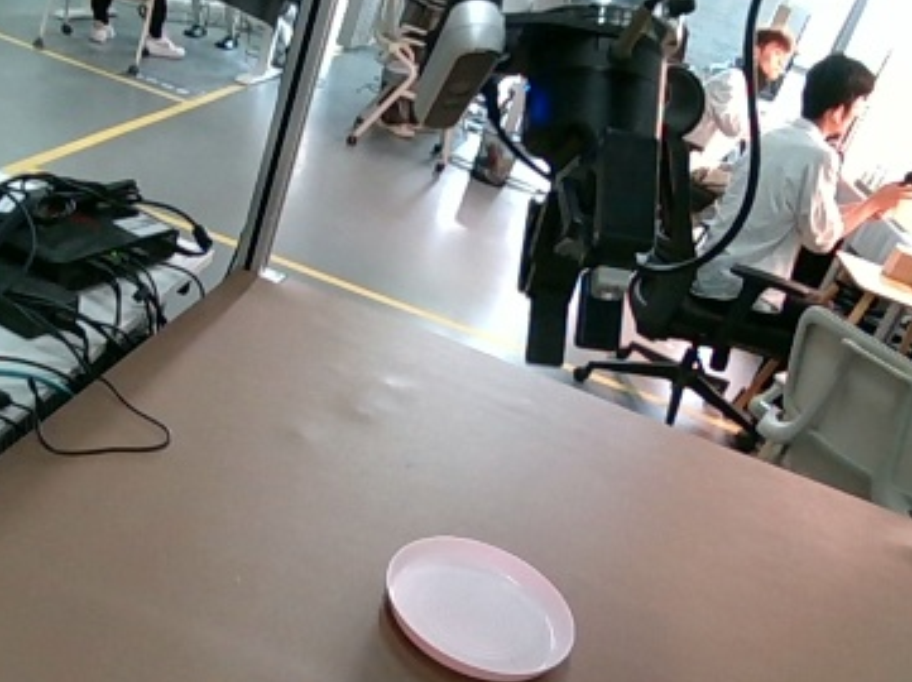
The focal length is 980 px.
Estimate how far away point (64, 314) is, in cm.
122.0
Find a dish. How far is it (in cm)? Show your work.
Pixel: (468, 599)
Edges: (389, 565), (568, 654)
Span in pixels = √((568 - 389)² + (654 - 565)²) = 200 px
Actual span ≈ 19.3 cm
Distance = focal length × actual span / span in pixels = 980 × 19.3 / 200 = 94.6 cm
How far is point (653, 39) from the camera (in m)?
0.493
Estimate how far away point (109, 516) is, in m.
0.926
